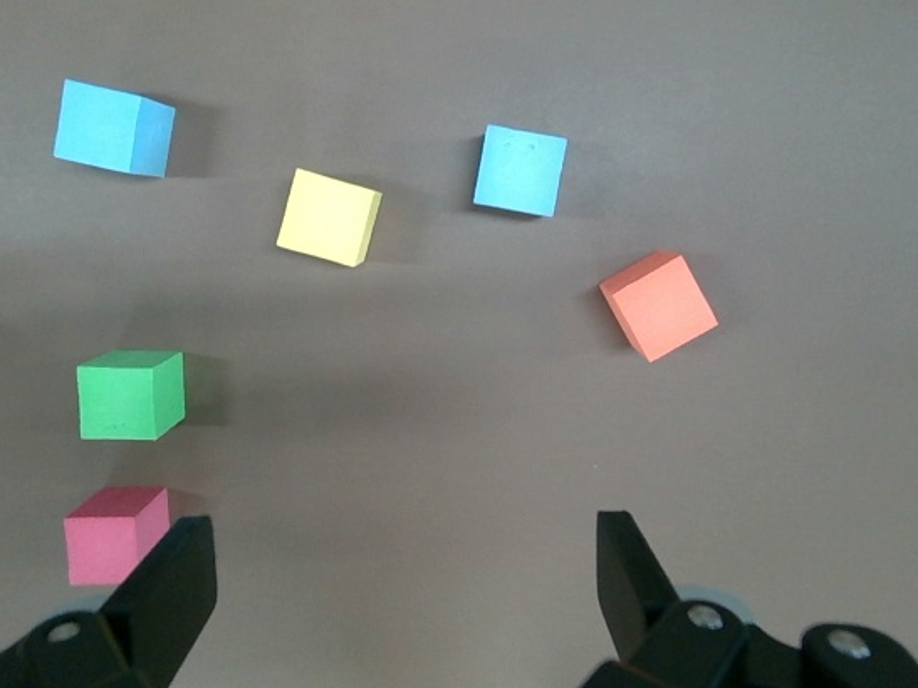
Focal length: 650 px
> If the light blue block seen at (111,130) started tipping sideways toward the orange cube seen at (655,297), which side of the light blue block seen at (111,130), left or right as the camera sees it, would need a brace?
right
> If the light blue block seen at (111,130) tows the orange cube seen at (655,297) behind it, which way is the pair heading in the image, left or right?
left
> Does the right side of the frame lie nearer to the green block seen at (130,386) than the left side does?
no
